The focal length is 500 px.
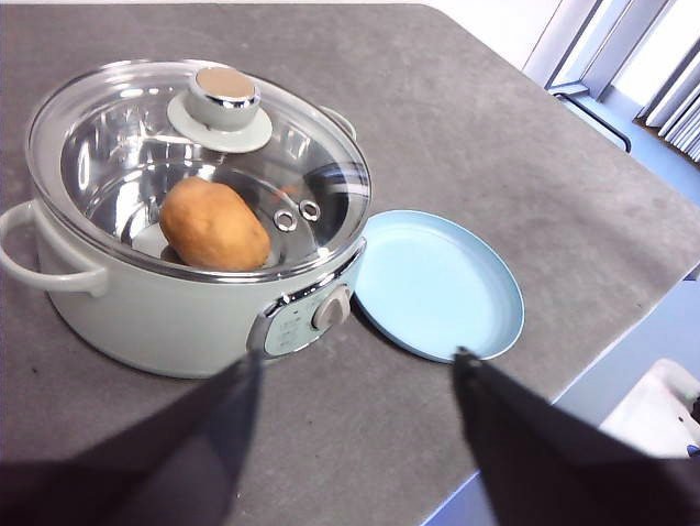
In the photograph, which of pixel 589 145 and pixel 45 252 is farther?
pixel 589 145

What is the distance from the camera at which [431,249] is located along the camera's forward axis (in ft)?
1.887

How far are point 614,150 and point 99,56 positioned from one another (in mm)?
863

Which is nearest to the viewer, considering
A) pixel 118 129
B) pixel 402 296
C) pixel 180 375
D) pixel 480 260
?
pixel 180 375

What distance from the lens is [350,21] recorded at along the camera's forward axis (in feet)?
3.210

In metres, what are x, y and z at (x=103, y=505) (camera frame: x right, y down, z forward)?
(-0.032, 0.031, 0.065)

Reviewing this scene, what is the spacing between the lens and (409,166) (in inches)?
27.15

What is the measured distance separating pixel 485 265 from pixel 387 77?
0.440m

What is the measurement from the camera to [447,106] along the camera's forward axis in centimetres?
84.9

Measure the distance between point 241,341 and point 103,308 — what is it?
8.9 centimetres

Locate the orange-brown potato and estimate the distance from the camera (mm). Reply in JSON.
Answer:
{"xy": [215, 226], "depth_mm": 370}

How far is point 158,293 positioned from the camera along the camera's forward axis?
30.1cm

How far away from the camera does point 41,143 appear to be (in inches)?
12.99

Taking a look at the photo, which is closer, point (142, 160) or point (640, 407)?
point (142, 160)

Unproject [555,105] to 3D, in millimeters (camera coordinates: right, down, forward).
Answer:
(408, -314, 990)

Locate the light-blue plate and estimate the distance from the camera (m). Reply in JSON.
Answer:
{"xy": [439, 284], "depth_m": 0.539}

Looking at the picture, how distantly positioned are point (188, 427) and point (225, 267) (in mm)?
290

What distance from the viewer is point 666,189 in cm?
87.7

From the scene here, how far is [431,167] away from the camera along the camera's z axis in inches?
27.69
